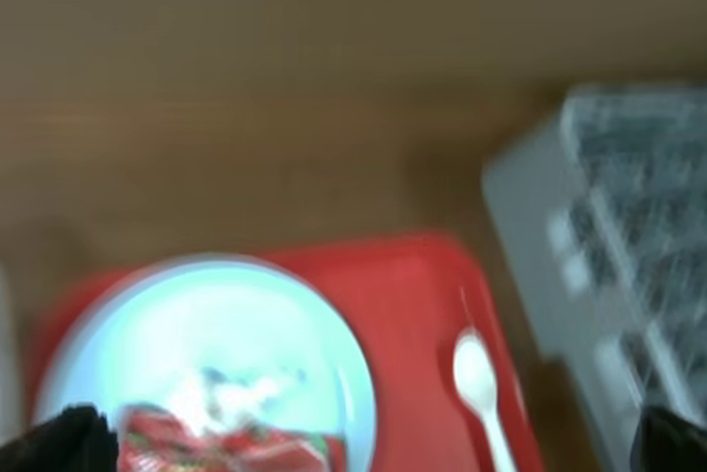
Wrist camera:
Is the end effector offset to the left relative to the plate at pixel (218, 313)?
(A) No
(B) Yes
A
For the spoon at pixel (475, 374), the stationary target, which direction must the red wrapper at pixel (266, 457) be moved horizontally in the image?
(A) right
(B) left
A
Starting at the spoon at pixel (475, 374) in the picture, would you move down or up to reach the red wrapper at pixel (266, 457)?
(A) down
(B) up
A
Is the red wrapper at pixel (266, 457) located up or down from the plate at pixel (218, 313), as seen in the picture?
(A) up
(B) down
B
